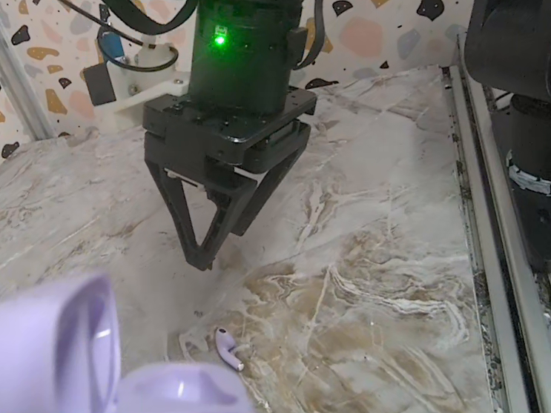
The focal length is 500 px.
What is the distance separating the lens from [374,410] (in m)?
0.33

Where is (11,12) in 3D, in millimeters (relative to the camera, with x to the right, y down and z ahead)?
(-468, -321, 798)

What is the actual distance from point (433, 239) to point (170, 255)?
0.23 m

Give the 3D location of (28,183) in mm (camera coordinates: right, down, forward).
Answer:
(-380, -31, 712)

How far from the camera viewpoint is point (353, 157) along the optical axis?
1.794ft

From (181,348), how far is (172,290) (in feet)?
0.22

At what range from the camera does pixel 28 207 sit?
25.67 inches

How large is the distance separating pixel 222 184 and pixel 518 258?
23.4 centimetres

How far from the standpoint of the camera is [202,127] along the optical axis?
0.26m

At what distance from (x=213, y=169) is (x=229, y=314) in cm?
17.3

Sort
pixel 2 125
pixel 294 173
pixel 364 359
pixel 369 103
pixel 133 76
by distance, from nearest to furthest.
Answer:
pixel 133 76 < pixel 364 359 < pixel 294 173 < pixel 369 103 < pixel 2 125

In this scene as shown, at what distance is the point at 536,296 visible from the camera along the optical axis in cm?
36.9

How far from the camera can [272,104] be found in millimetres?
276

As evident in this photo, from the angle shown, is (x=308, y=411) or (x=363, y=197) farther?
(x=363, y=197)

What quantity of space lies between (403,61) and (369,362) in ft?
1.65

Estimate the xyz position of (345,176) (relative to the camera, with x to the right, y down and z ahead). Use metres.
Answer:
(0.065, -0.029, 0.525)

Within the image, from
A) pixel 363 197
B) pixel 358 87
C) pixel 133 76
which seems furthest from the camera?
pixel 358 87

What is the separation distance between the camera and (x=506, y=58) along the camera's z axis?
1.174 feet

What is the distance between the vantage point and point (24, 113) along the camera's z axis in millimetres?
882

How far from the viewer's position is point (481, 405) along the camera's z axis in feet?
1.05

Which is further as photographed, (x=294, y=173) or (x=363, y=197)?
(x=294, y=173)

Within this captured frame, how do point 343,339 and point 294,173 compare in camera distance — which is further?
point 294,173

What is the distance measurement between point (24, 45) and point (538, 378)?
86.5cm
